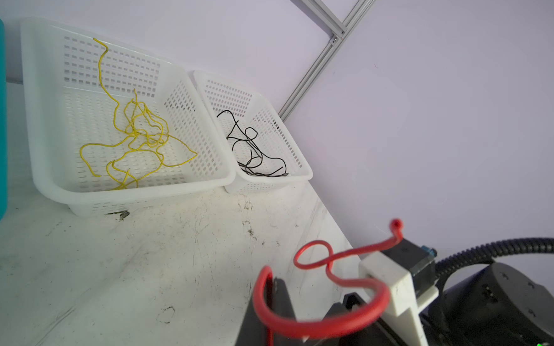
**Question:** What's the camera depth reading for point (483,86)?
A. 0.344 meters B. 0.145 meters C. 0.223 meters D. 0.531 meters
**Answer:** D. 0.531 meters

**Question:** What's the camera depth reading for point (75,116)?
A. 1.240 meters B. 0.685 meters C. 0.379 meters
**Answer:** C. 0.379 meters

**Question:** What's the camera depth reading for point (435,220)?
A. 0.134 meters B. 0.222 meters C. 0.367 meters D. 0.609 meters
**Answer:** D. 0.609 meters

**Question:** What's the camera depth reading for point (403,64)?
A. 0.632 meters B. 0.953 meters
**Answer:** A. 0.632 meters

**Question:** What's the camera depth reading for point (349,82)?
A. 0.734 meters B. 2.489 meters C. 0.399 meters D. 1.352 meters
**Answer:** A. 0.734 meters

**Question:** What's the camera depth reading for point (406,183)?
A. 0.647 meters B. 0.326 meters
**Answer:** A. 0.647 meters

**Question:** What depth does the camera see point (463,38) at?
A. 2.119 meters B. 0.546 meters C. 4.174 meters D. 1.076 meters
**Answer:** B. 0.546 meters

